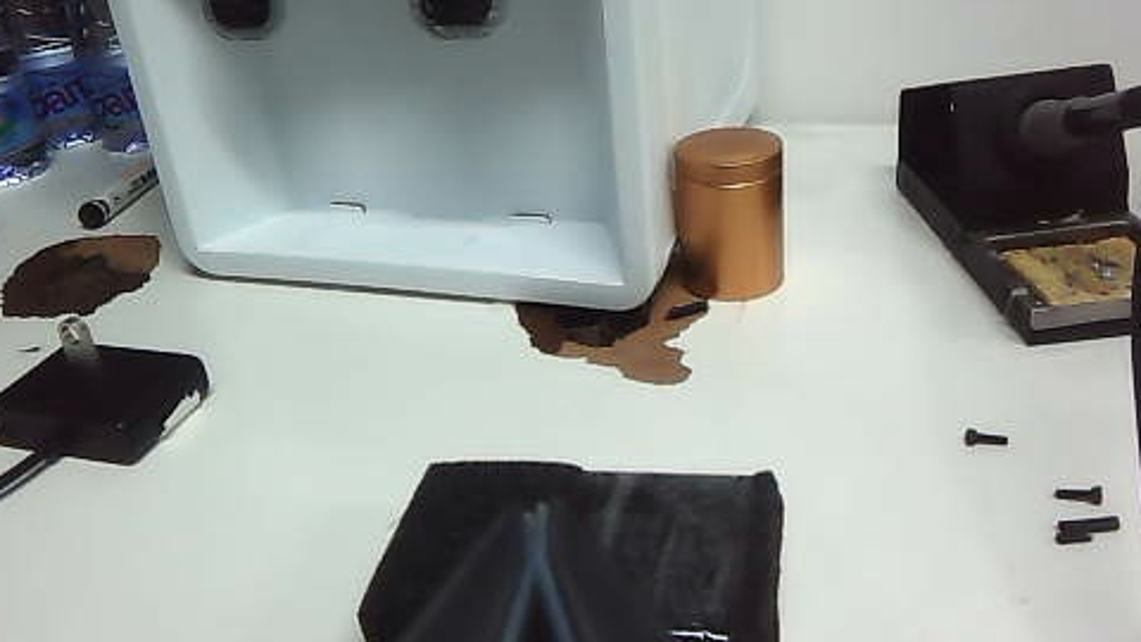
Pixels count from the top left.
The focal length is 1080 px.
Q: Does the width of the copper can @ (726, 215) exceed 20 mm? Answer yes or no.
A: yes
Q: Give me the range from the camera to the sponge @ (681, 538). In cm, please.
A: 29
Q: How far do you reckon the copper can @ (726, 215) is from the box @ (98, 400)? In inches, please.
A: 10
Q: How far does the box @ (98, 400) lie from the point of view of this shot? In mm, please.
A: 424
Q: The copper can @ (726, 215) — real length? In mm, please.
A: 76
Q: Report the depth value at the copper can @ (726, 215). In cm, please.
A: 46
